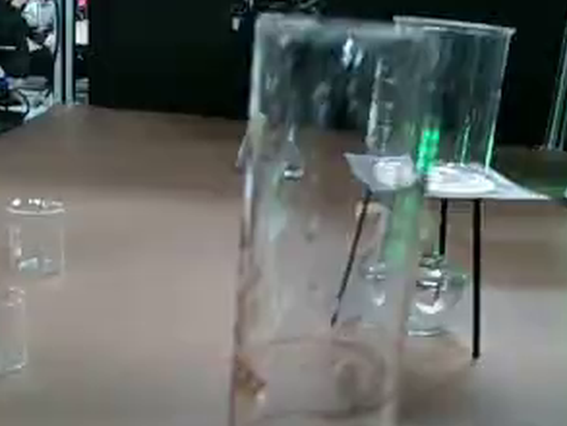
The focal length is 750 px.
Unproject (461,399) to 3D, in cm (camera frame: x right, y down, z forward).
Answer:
(12.3, 13.0, 50.6)

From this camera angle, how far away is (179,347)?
0.555 meters

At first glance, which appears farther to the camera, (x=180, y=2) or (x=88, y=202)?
(x=180, y=2)

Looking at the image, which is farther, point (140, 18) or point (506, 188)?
point (140, 18)

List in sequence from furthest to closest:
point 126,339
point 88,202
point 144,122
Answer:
point 144,122 > point 88,202 > point 126,339

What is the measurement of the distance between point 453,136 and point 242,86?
3.841 feet

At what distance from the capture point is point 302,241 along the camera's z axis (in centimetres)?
12.5

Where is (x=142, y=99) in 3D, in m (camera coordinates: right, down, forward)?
(-0.314, -0.250, 1.729)

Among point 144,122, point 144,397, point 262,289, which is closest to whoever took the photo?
point 262,289

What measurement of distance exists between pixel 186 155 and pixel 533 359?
2.634ft

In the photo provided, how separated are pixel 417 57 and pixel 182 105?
1.644 m

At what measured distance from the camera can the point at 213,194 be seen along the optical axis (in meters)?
1.026

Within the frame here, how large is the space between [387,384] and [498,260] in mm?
743

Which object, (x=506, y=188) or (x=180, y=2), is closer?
(x=506, y=188)

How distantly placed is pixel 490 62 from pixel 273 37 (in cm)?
47.1

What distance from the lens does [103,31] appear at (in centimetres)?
168.7

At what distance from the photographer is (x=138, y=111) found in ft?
5.639

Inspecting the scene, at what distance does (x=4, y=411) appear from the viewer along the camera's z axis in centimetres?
44.9

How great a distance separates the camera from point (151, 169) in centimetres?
114.3

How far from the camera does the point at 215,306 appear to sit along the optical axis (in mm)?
638

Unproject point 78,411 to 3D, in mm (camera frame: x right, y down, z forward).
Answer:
(-124, 121, 455)

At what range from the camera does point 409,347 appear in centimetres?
58.5

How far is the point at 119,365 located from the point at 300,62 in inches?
17.22
